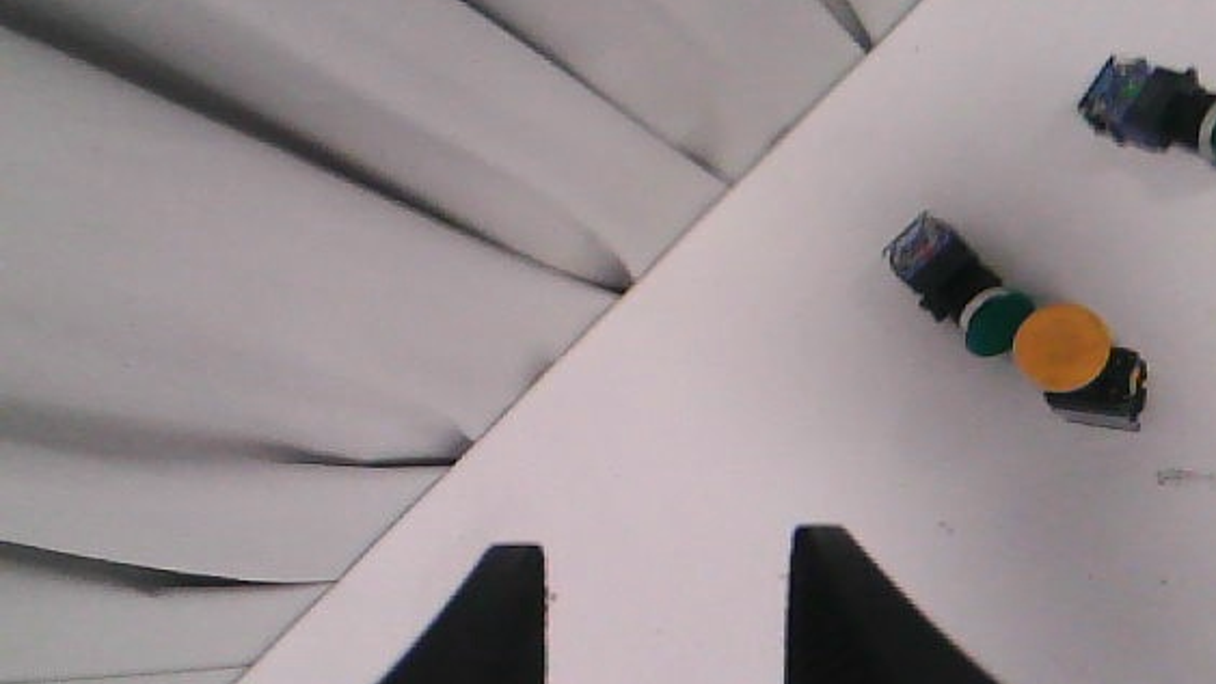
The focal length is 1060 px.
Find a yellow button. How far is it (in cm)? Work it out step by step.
Position in the image: (1063, 344)
Opposite edges: (1030, 315), (1094, 379)
Size in the image = sqrt((1094 - 1030)^2 + (379 - 315)^2) = 91 px
True size ≈ 3.7 cm
Distance from the camera = focal length * true size / size in the image = 1060 * 3.7 / 91 = 43.1 cm
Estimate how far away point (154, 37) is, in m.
0.42
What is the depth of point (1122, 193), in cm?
52.3
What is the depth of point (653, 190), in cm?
62.4
